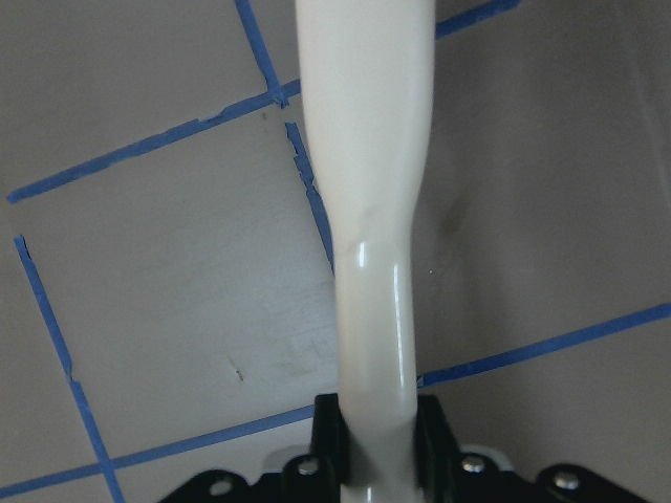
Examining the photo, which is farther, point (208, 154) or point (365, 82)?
point (208, 154)

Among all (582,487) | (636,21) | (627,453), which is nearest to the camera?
(582,487)

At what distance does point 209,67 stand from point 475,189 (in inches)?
8.43

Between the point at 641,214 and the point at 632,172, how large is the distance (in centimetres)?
3.0

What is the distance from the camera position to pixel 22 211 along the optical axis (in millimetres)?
388

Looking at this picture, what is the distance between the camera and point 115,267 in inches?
15.21

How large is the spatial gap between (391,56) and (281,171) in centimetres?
23.4

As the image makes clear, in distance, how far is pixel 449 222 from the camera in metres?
0.356

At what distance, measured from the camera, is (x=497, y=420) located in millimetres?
371

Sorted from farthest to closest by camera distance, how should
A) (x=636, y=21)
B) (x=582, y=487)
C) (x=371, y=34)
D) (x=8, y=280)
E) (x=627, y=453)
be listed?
1. (x=8, y=280)
2. (x=627, y=453)
3. (x=636, y=21)
4. (x=371, y=34)
5. (x=582, y=487)

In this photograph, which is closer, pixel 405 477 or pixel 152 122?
pixel 405 477

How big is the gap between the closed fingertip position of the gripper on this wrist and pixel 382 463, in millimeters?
20

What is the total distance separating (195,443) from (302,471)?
0.326 meters

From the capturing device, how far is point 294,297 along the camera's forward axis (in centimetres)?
37.5

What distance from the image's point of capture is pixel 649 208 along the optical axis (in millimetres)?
340

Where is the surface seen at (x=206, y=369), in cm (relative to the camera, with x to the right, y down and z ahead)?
(-10.6, 9.3, 39.0)

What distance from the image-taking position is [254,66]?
0.355 m

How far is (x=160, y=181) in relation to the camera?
0.373 m

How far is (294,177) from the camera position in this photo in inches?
14.28

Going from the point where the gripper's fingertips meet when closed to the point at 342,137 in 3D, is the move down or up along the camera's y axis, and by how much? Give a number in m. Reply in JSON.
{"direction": "up", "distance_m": 0.092}

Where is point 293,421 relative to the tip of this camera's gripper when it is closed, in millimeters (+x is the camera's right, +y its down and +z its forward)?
(-49, 77, 228)

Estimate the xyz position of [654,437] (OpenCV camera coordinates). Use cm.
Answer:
(23.5, 13.7, 36.0)

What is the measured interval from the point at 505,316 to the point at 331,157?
26.0 centimetres

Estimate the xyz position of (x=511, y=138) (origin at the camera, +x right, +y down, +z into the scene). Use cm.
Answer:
(12.2, -8.1, 34.3)

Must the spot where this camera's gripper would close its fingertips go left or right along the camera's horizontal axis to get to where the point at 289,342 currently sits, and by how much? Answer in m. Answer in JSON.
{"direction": "left", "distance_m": 0.050}

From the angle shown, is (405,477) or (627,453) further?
(627,453)

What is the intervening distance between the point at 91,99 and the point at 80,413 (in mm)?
256
